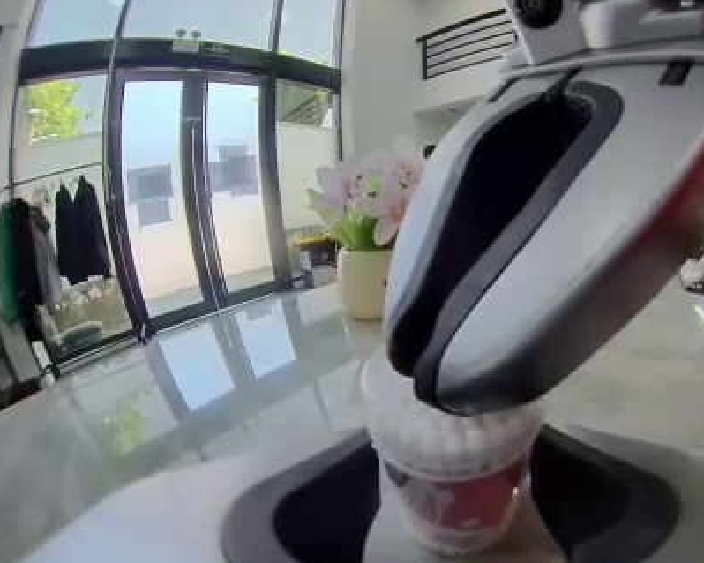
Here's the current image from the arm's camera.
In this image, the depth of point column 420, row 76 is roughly 339 cm.
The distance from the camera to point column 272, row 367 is 25 cm.
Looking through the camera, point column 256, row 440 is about 17 cm away.
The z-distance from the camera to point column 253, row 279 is 305 cm.
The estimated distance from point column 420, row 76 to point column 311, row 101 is 178 cm.
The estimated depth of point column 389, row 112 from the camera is 326 cm.
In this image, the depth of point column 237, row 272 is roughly 294 cm.
